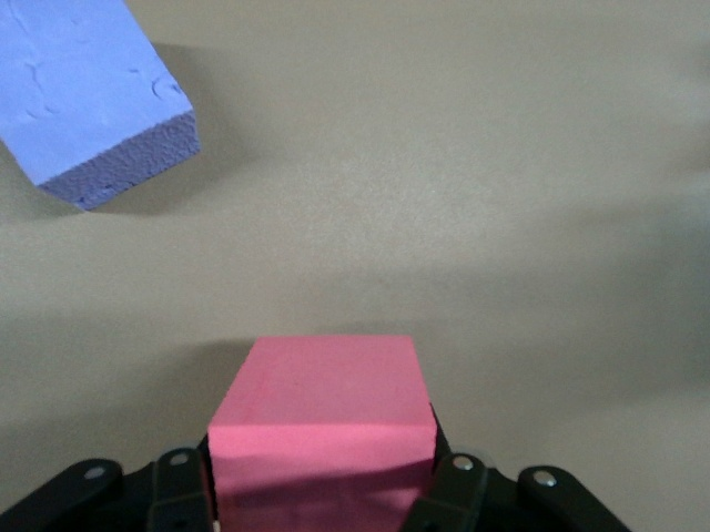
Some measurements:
### At what distance from the camera does the surface at column 528, row 180 appear, in cm? Answer in a sentence.
The depth of the surface at column 528, row 180 is 27.6 cm.

### The red block at column 321, row 428 closer than 20 cm to the lens? True or false?
True

### From where this photo was taken, how far away is the surface at column 367, row 205, in cm? Answer in a sentence.
In camera coordinates, the surface at column 367, row 205 has a depth of 24.3 cm.

### I'm trying to figure out if the surface at column 353, row 229 or the surface at column 330, row 507 is closer to the camera. Which? Answer in a sentence.
Comparing the surface at column 353, row 229 with the surface at column 330, row 507, the nearer to the camera is the surface at column 330, row 507.

